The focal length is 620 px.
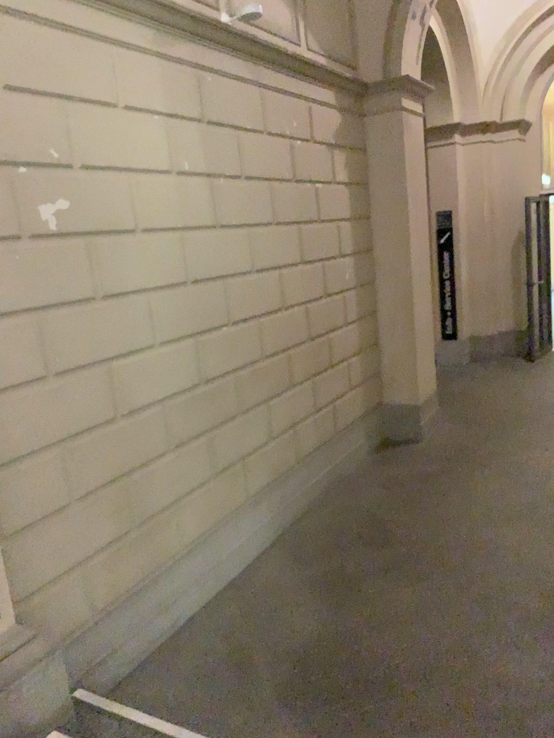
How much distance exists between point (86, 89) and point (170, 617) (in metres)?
2.59

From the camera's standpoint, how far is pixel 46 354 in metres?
2.52

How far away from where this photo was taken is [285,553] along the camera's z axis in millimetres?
3895

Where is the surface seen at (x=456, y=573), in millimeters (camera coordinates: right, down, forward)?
(997, 1161, 3465)

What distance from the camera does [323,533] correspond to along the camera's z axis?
4.11m

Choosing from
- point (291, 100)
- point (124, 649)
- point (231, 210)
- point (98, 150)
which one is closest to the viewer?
point (98, 150)

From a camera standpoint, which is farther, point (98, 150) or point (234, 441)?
point (234, 441)

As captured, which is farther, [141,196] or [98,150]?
[141,196]

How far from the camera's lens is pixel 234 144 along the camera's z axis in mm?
3668

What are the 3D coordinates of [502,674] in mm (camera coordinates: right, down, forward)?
(972, 1337, 2682)

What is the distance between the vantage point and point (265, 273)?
4000 millimetres

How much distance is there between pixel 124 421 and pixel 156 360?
36 cm

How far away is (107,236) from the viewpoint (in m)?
2.79

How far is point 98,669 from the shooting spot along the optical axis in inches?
110

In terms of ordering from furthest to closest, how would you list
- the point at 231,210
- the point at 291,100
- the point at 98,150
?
the point at 291,100 > the point at 231,210 > the point at 98,150

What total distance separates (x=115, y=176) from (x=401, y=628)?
101 inches

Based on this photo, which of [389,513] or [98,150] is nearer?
[98,150]

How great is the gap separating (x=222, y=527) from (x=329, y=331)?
1.86 meters

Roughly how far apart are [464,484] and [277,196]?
252 cm

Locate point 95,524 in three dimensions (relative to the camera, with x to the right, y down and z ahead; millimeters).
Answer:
(-819, 708, 2768)

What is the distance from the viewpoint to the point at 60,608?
2.61 meters

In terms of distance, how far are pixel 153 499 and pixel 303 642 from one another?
1.02 metres

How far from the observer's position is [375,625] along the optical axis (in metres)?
3.09
